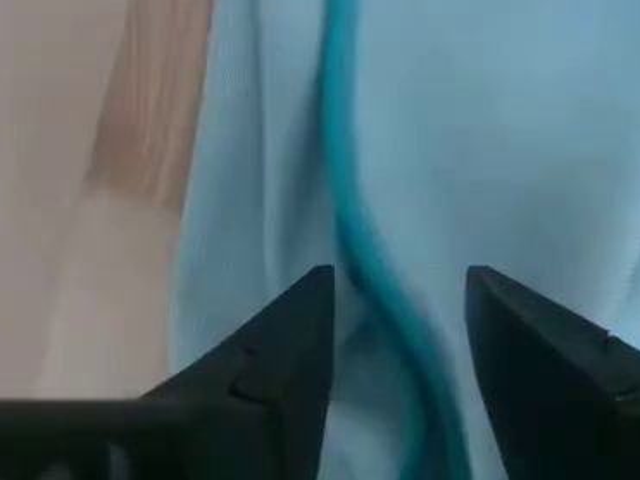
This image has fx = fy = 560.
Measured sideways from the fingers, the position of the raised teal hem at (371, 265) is 0.2 inches to the left.
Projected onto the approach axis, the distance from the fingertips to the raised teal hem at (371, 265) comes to 0.5 inches.
